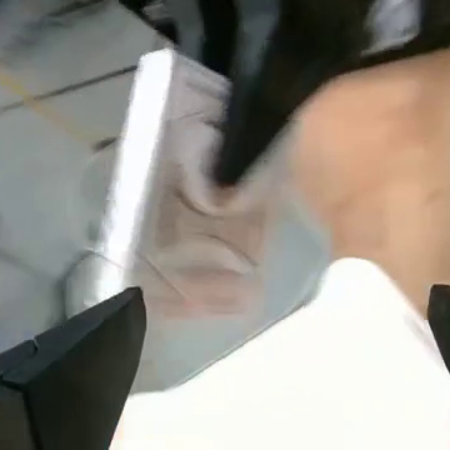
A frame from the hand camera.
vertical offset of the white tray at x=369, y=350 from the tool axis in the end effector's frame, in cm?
Down: 8.9 centimeters
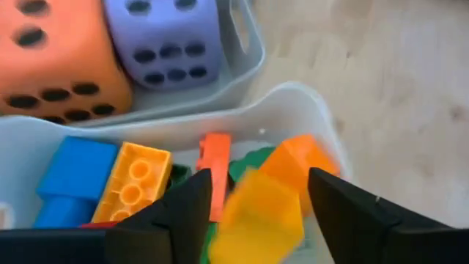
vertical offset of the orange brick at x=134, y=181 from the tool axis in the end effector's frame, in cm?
Down: 2.5 centimeters
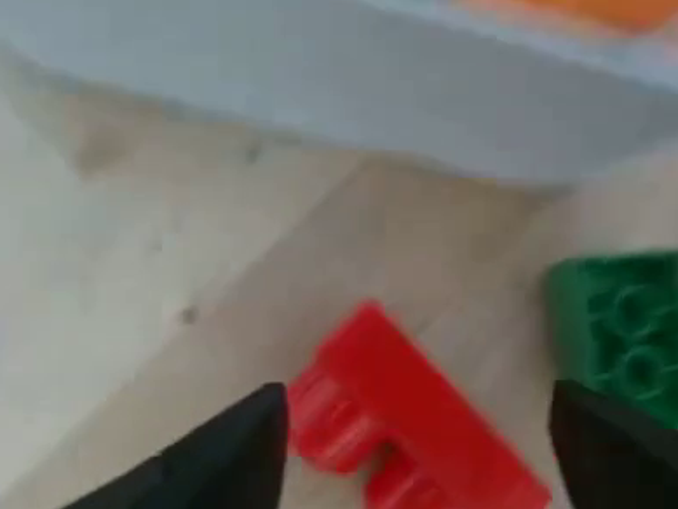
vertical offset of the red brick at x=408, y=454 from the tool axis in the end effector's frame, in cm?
Down: 2.3 centimeters
